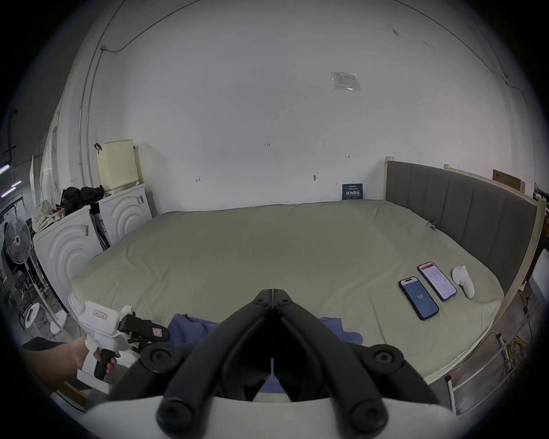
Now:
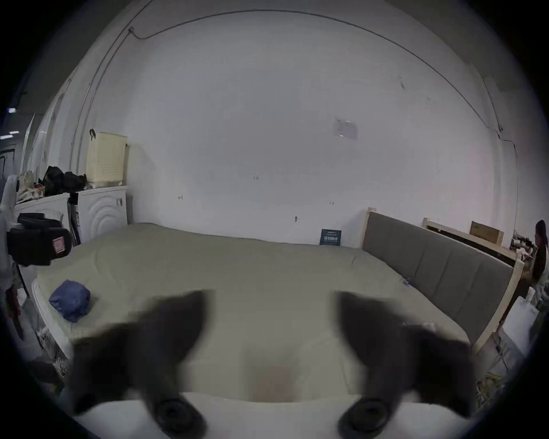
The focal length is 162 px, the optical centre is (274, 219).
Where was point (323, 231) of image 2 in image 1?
[344, 186]
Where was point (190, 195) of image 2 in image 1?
[206, 176]
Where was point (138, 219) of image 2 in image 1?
[161, 210]
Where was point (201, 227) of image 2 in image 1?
[223, 204]
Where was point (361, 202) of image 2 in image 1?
[377, 153]
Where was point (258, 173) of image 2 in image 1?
[267, 140]
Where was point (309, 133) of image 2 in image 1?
[310, 92]
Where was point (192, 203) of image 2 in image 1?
[210, 183]
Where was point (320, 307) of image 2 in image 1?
[347, 256]
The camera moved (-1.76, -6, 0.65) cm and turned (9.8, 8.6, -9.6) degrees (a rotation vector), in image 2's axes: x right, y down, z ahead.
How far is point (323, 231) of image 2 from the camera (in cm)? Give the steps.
Same point in image 1: (344, 186)
Lens distortion: small
Corrected for the turn = (344, 186) rotated by (-9.8, -8.6, 9.6) degrees = (318, 224)
Disparity in y = 224 − 231 = -7 px, too small to triangulate
Depth by eye ≈ 127.1 cm
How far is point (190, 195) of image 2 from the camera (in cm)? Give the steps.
Same point in image 1: (206, 176)
Lens distortion: too large to triangulate
Depth by eye ≈ 120.5 cm
